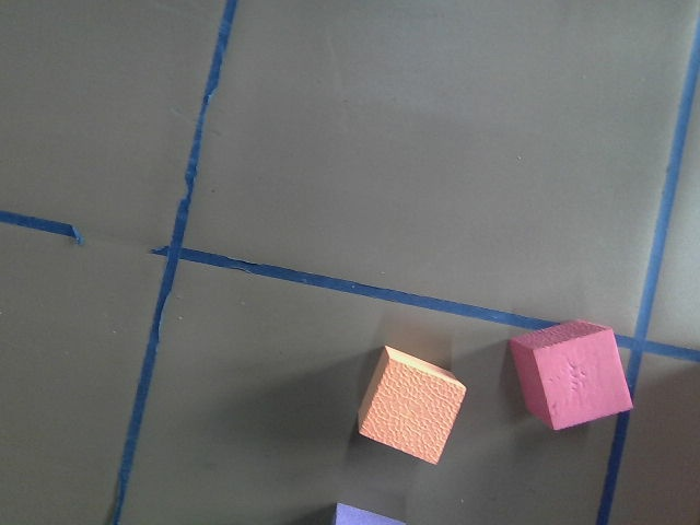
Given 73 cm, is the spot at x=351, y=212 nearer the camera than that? yes
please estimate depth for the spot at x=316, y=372 42.4 cm
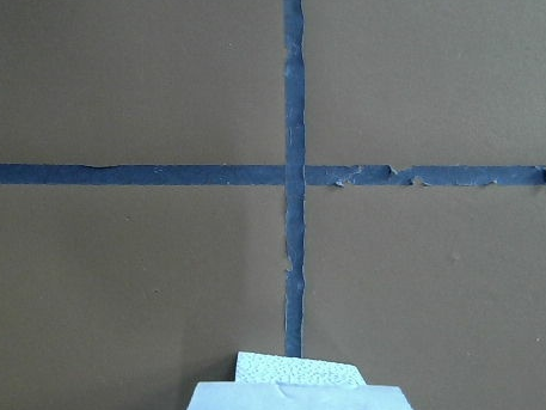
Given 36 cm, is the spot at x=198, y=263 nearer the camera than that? yes
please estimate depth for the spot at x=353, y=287 27.8 cm
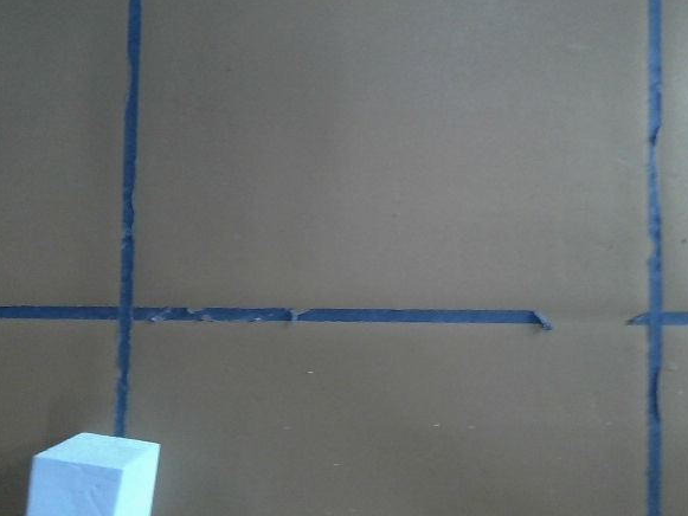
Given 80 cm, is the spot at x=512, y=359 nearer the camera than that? yes
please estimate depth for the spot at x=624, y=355 39.6 cm
